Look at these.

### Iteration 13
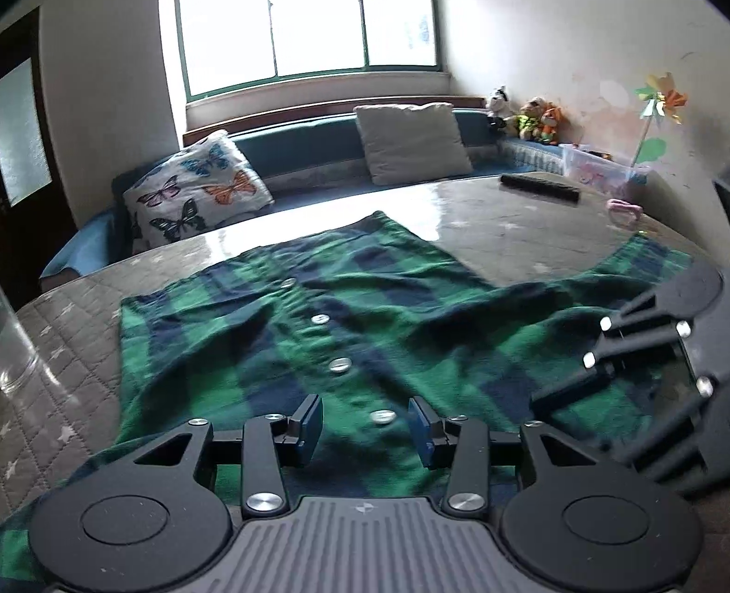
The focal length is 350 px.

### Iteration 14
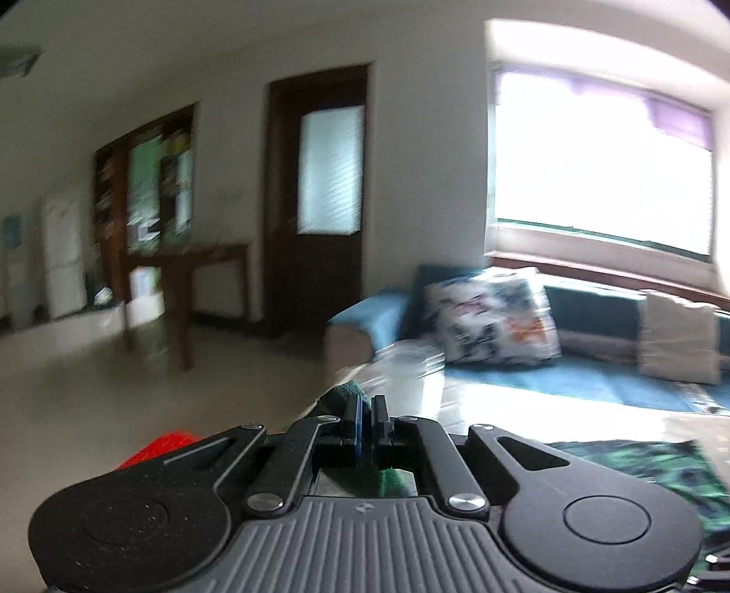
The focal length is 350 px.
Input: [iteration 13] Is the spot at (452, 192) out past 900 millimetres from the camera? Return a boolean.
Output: False

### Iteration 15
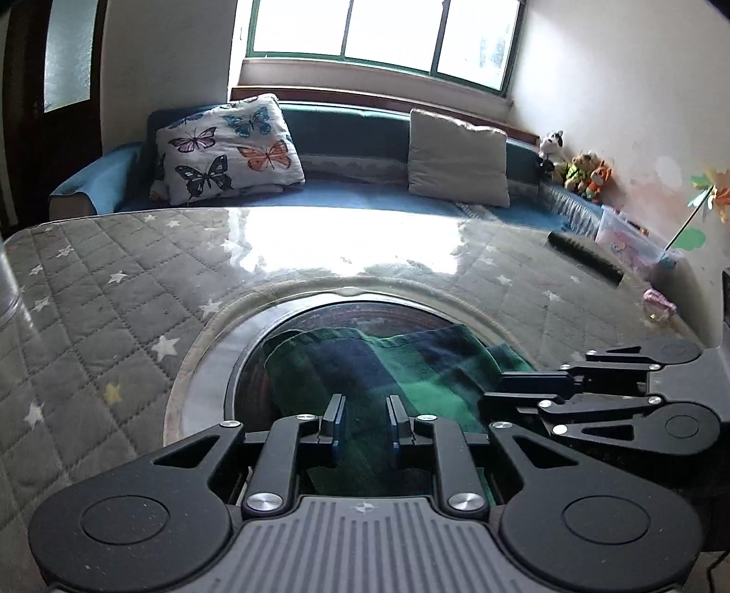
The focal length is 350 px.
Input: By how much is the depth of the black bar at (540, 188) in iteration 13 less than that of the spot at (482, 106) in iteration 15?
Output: 1873 millimetres
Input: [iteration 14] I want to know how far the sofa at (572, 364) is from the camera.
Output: Approximately 1561 millimetres
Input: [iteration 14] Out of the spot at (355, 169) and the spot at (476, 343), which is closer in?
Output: The spot at (476, 343)
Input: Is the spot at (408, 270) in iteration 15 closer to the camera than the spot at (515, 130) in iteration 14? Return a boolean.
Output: True
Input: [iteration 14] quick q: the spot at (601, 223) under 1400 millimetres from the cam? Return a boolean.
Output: False
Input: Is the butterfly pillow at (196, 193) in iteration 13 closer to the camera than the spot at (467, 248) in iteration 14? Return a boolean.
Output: True
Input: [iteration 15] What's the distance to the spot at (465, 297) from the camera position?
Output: Approximately 375 millimetres
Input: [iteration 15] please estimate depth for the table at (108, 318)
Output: Approximately 262 millimetres
